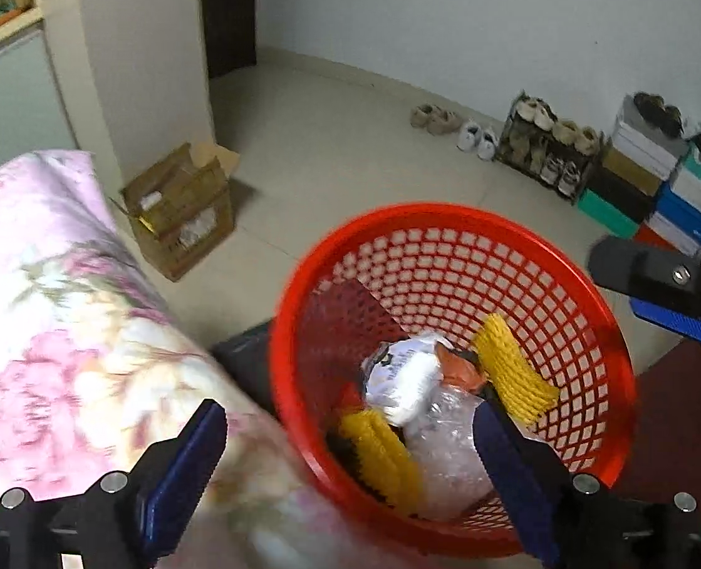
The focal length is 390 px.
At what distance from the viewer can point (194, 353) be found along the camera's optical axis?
6.41 inches

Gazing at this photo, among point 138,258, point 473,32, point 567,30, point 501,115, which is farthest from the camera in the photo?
point 501,115

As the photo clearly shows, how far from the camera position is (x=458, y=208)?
24.4 cm

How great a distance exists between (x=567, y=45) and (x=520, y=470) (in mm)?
1743

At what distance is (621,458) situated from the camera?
0.484ft

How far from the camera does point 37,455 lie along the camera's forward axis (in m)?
0.11

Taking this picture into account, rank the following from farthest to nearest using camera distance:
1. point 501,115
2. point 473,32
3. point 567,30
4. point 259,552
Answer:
point 501,115
point 473,32
point 567,30
point 259,552

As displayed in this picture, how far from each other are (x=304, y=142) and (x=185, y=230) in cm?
72.1

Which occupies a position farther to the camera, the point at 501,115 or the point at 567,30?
the point at 501,115

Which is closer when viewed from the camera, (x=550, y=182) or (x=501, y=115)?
(x=550, y=182)

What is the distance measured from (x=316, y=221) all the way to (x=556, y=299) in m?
1.00

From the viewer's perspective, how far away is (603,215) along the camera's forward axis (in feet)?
4.40

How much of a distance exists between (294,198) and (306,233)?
0.543 ft

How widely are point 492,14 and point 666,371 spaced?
149.6 cm

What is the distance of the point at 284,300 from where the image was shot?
0.19 meters

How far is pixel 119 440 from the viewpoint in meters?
0.12

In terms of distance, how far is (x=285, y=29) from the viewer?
1.86m

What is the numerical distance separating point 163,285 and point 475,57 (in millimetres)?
1573

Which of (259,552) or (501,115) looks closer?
(259,552)

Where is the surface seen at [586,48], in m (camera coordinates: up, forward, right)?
(0.981, 1.138, 0.959)

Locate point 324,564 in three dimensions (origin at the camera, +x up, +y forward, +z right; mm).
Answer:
(-91, 102, -8)

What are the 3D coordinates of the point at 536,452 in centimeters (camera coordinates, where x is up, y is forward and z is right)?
(-4.0, 8.0, 4.6)

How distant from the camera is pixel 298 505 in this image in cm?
11.8
